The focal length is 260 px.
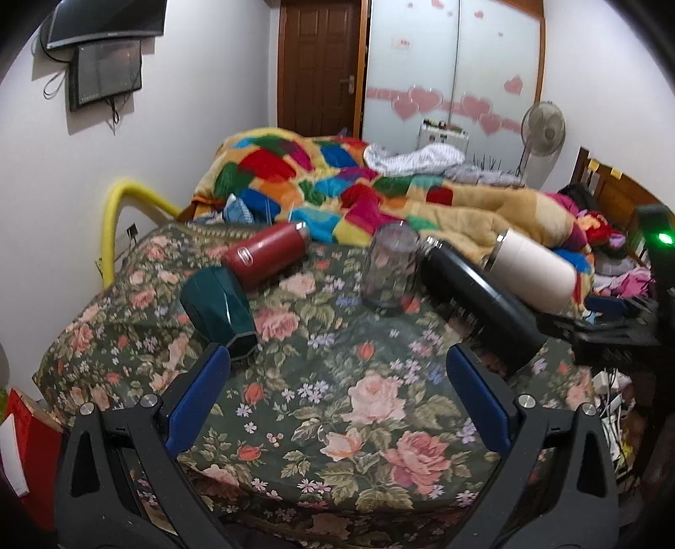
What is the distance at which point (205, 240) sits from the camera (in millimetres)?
585

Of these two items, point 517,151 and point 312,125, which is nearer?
point 517,151

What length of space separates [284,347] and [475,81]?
2.281 metres

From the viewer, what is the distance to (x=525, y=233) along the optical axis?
57.7 cm

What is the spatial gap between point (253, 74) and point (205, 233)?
2.199m

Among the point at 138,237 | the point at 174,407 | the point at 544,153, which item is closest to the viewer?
the point at 174,407

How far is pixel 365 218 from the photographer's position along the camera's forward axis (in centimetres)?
59.3

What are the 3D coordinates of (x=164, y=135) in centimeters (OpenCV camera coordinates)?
(-98.5, -77.3, 107.4)

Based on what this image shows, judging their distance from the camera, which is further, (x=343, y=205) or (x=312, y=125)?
(x=312, y=125)

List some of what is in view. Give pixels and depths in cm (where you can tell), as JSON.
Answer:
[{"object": "red bottle", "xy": [268, 254], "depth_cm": 31.8}, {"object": "yellow bed rail", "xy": [110, 218]}, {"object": "fan", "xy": [542, 127]}, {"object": "wooden headboard", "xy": [608, 199]}, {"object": "floral bedspread", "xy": [363, 406], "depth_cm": 22.0}, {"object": "white tumbler", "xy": [534, 270], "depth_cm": 27.2}]

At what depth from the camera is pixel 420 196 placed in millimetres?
745

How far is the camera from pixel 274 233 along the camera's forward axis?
1.093 ft

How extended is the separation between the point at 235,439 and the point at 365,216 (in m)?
0.521

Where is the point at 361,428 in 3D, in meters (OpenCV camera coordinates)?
(0.021, 0.140, 0.203)

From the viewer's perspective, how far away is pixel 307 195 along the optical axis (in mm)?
739

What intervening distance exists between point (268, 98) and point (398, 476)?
3052 mm

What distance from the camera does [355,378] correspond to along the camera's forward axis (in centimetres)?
24.2

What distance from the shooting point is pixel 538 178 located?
154.5 centimetres
